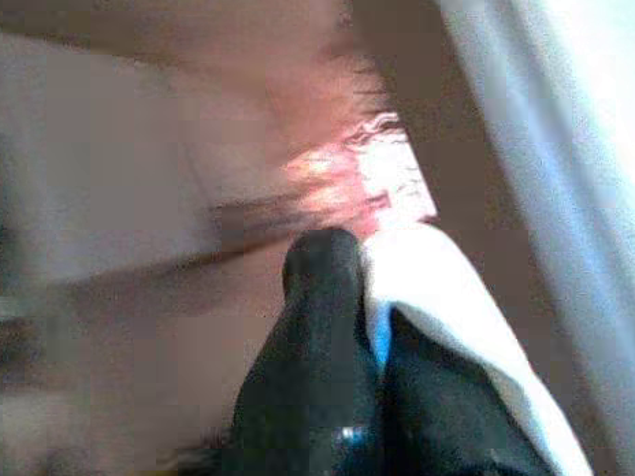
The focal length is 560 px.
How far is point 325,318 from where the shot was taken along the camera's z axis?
65 mm

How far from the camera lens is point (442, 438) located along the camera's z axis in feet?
0.193

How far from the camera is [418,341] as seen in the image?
0.067 meters

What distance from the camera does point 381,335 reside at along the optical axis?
6.8 cm

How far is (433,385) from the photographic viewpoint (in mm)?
62

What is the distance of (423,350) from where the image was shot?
0.066 meters

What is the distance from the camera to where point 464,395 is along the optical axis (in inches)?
2.40

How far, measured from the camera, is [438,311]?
2.62 inches

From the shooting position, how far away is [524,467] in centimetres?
5.8
